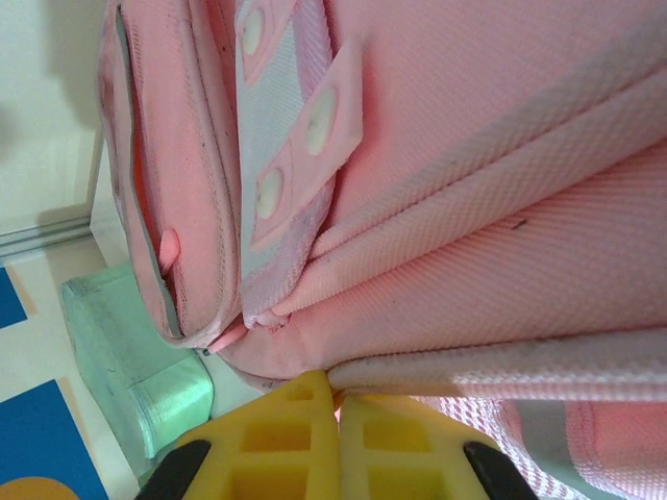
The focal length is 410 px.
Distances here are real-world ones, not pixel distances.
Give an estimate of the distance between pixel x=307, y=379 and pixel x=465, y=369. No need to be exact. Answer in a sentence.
They're about 36 mm apart.

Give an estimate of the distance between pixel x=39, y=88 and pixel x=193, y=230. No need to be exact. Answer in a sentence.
They're about 423 mm apart.

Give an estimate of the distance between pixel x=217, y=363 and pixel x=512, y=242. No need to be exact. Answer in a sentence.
They're about 471 mm apart.

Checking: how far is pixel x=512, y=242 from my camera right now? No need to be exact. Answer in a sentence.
I'd say 59 mm.

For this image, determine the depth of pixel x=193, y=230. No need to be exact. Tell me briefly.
Roughly 181 mm.

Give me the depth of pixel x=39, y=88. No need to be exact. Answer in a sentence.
The depth is 457 mm.

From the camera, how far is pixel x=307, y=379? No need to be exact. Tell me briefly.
Close to 86 mm.

